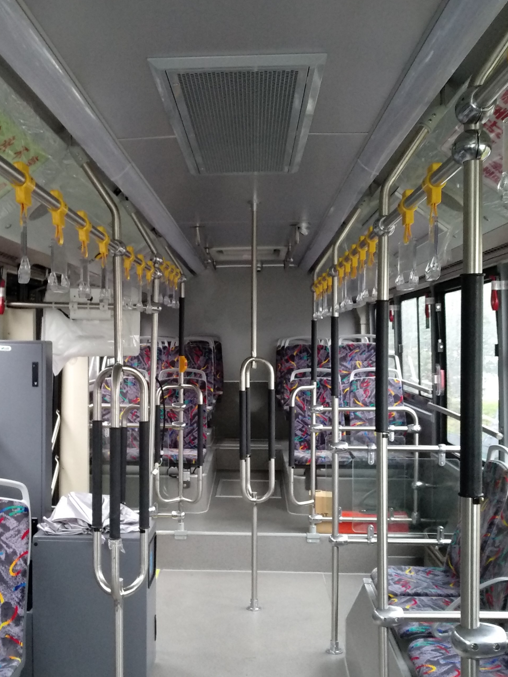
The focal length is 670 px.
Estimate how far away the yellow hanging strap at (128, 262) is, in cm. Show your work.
Endpoints: (131, 245), (127, 279)
True size ≈ 13.5 cm
Size in pixels = sqrt((131 - 127)^2 + (279 - 245)^2) = 34 px
Depth = focal length * true size / size in pixels = 670 * 13.5 / 34 = 266.0 cm
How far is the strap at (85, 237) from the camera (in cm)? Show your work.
Endpoints: (83, 210), (83, 257)
True size ≈ 14.0 cm
Size in pixels = 257 - 210 = 47 px
Depth = focal length * true size / size in pixels = 670 * 14.0 / 47 = 199.6 cm
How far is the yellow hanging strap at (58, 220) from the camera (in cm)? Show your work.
Endpoints: (61, 192), (57, 243)
True size ≈ 13.2 cm
Size in pixels = sqrt((61 - 57)^2 + (243 - 192)^2) = 51 px
Depth = focal length * true size / size in pixels = 670 * 13.2 / 51 = 173.4 cm
